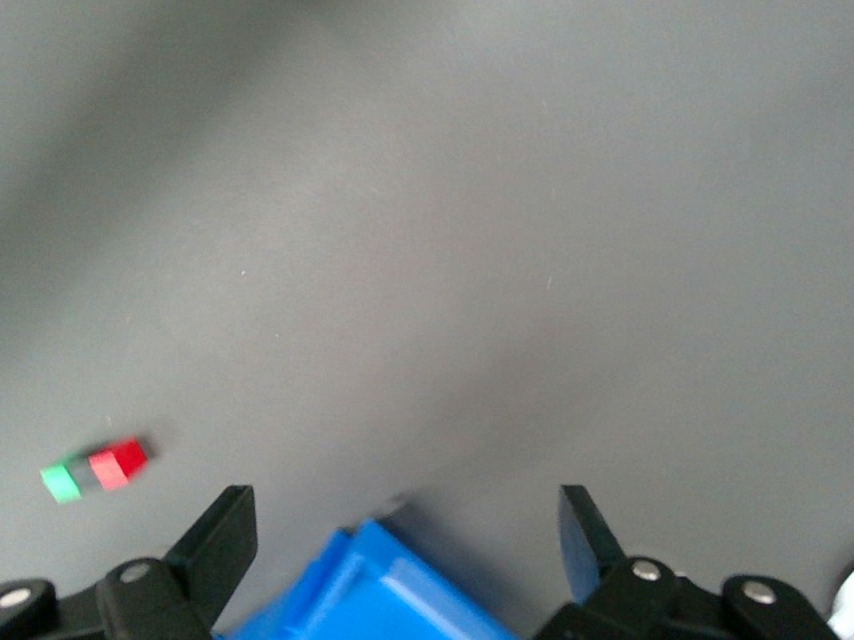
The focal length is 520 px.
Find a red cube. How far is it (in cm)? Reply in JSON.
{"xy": [118, 463], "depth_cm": 57.1}
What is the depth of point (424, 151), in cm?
43.9
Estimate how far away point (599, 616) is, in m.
0.085
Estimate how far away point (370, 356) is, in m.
0.511
